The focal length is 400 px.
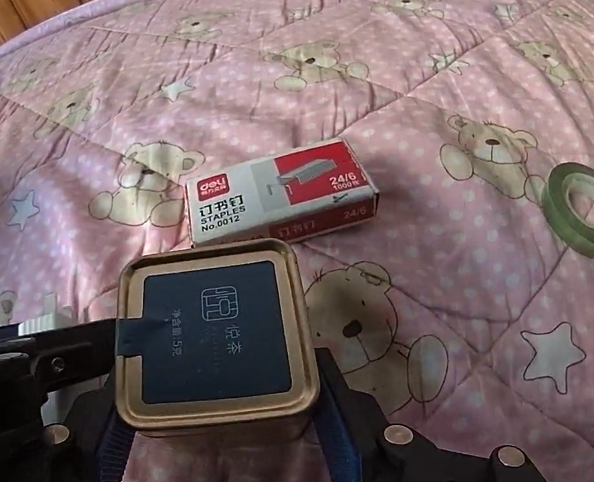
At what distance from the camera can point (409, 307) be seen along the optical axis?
0.434 feet

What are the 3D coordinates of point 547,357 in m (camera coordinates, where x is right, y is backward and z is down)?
(0.093, -0.120, 0.040)

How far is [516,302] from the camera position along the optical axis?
134 mm

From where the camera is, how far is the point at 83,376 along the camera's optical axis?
9.5cm

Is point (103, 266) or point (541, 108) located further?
point (541, 108)

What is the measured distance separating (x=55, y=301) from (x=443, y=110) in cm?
21.5

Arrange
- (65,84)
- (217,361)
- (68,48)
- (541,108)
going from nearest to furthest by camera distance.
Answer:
(217,361)
(541,108)
(65,84)
(68,48)

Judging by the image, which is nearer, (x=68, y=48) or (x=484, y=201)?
(x=484, y=201)

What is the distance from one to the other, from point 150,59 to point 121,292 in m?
0.24

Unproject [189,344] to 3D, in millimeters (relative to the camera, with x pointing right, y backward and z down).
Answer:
(-25, -89, 24)

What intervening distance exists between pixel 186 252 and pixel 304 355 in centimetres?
4.1

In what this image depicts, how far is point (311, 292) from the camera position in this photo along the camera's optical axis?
14.4cm

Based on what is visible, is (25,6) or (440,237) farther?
(25,6)

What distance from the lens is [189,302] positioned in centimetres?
9.4

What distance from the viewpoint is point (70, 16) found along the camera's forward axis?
36.1 cm

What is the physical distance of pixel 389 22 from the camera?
0.26 metres

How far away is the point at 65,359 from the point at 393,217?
12.8 centimetres

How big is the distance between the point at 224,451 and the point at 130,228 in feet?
0.36

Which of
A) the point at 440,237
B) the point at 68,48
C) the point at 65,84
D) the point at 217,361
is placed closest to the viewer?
the point at 217,361

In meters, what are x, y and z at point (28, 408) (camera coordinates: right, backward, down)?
(-0.048, -0.056, 0.031)

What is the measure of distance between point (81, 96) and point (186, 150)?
13.5 centimetres

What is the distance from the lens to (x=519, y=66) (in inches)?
8.58

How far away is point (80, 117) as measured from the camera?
0.782 ft
